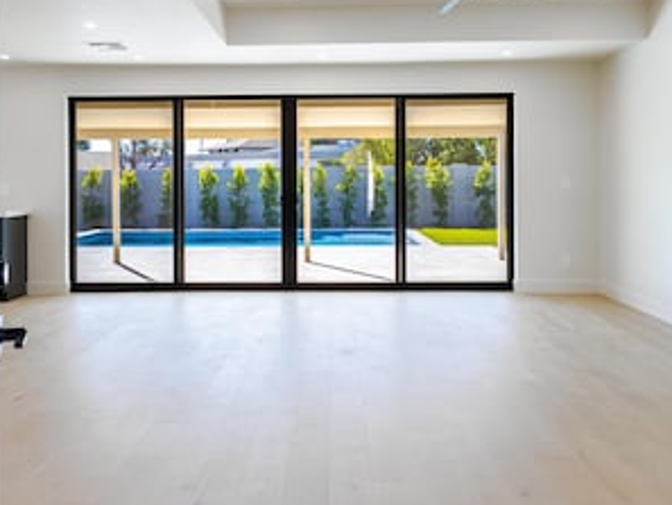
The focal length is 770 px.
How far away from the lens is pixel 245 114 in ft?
28.0

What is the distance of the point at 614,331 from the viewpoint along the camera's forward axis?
633cm

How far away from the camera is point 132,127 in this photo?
857cm

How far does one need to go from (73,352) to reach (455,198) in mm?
4592

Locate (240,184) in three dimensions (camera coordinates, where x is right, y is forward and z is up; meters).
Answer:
(-1.08, 8.64, 0.78)

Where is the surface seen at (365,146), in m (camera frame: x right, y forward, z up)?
(0.32, 8.55, 1.20)

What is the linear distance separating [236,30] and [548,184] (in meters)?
3.74

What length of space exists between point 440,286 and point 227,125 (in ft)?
9.70

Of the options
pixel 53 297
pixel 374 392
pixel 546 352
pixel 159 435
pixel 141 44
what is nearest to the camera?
pixel 159 435

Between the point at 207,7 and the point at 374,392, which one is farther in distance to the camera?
the point at 207,7

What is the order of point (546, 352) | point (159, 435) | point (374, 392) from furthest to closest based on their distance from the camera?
point (546, 352) → point (374, 392) → point (159, 435)

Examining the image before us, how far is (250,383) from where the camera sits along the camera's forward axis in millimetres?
4741

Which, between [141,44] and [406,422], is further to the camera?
[141,44]

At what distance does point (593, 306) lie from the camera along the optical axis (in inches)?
296

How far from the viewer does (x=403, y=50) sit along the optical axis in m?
7.35

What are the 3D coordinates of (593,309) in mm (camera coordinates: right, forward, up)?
(2418, 7390, -512)

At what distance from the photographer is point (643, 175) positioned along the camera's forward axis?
713 cm

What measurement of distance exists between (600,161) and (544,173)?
23.6 inches

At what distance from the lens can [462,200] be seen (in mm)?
8622

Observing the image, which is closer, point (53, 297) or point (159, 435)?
point (159, 435)

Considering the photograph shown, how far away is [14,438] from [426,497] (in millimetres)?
2002

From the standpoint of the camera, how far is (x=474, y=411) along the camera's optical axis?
4189 mm

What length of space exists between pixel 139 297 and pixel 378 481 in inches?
213
